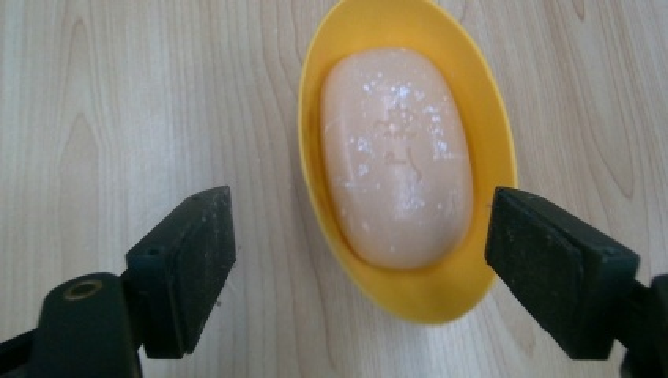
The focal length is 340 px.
The true width of the pale oval soap bar at pixel (397,166) is 5.5 cm.
Physically, the pale oval soap bar at pixel (397,166) is about 8.9 cm in length.
The distance between the lens and the yellow bowl at pixel (430,295) is 12.3 cm.
